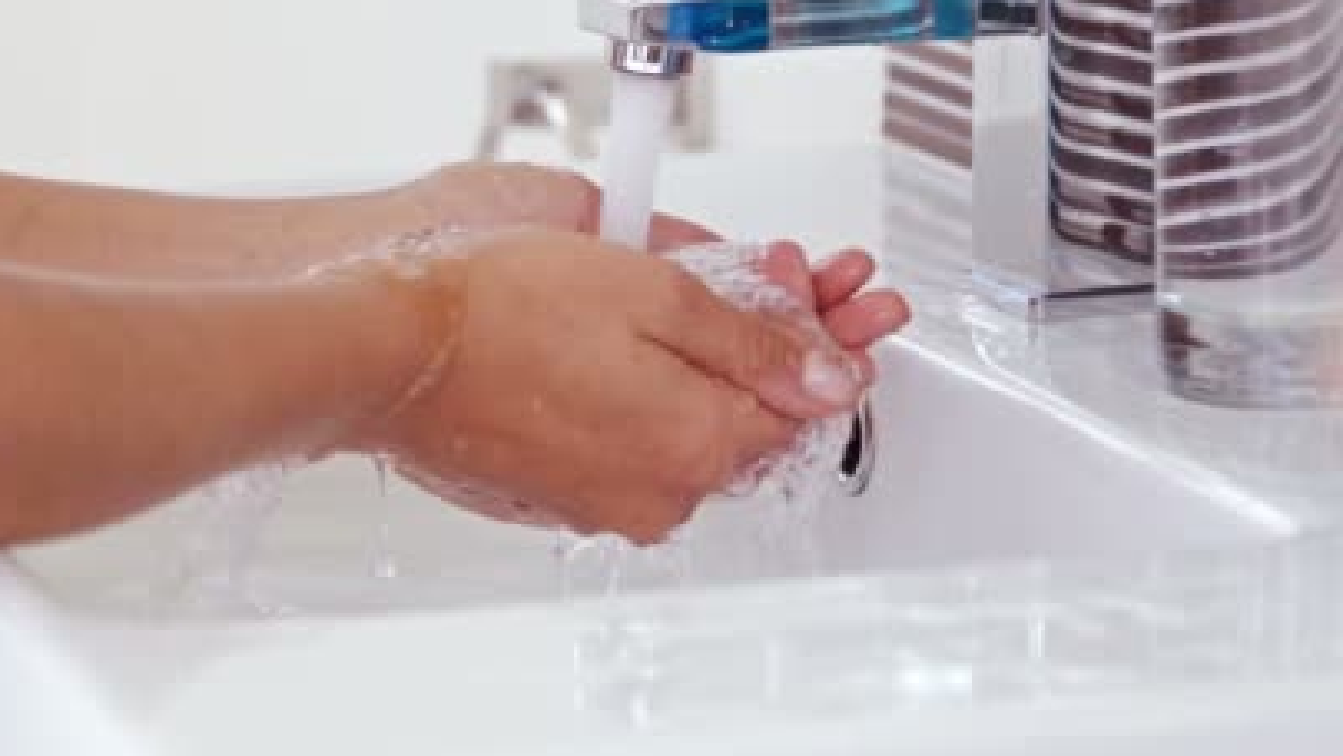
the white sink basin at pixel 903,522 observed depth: 1.5 m
